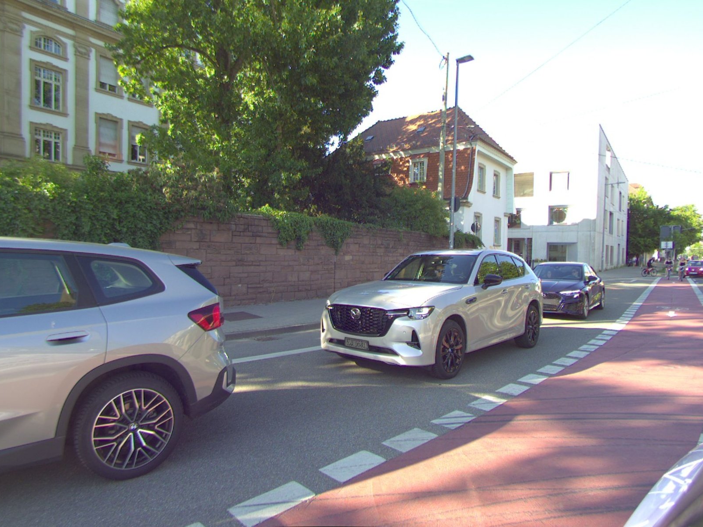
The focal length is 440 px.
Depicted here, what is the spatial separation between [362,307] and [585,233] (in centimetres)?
4355

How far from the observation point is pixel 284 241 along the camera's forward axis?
491 inches

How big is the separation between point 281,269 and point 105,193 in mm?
5096

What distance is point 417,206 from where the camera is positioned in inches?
789

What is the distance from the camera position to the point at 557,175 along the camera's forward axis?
4453 centimetres

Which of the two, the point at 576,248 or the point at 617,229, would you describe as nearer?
the point at 576,248

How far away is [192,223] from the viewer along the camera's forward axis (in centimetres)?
1045

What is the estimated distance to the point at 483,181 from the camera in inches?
1128

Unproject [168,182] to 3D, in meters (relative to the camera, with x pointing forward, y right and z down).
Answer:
(10.54, -4.55, -1.94)

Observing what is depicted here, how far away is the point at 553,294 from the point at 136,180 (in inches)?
418

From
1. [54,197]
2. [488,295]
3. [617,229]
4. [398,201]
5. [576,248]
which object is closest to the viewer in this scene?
[488,295]

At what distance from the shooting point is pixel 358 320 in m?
5.70

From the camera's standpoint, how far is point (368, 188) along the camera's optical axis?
18.4 metres

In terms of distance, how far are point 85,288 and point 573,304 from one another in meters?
10.9

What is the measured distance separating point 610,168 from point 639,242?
26.7 meters

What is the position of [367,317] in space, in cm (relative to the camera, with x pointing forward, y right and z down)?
(560, 19, 66)

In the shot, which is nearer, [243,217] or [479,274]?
[479,274]

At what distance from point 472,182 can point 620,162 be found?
3849cm

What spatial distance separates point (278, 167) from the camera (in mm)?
14699

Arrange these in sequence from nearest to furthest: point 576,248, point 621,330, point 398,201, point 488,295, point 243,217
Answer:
point 488,295 → point 621,330 → point 243,217 → point 398,201 → point 576,248

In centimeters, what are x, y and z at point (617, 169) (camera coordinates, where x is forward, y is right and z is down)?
(5176, 3043, -1037)

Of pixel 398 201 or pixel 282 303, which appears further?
pixel 398 201

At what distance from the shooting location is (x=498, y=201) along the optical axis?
1205 inches
